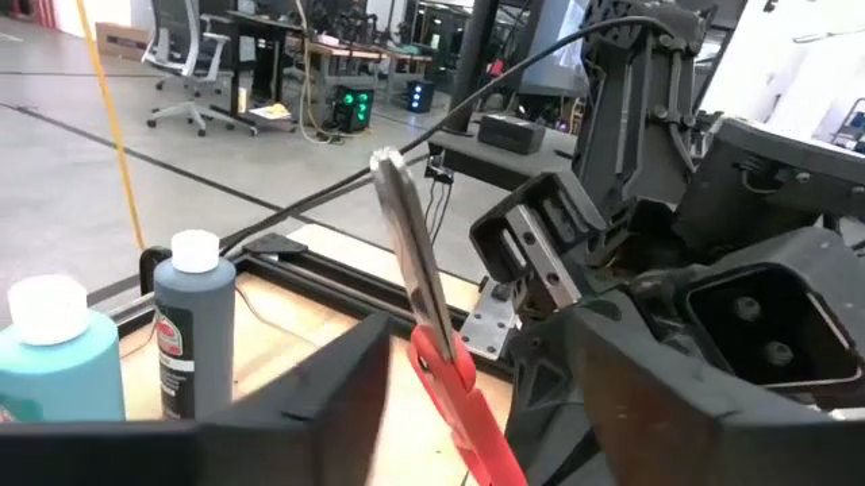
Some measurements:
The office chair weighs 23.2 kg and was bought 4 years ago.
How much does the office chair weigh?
23.2 kg
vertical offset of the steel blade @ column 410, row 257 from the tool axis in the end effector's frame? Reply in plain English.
The steel blade @ column 410, row 257 is 2.5 centimetres up.
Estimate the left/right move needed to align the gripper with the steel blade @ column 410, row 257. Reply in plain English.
My estimate is 1.5 centimetres left.
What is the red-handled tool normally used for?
Cutting things
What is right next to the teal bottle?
A dark grey bottle with a white cap is next to the teal bottle.
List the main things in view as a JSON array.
["scissors", "teal bottle", "dark grey bottle", "black robot arm", "office chair", "desk", "black cable"]
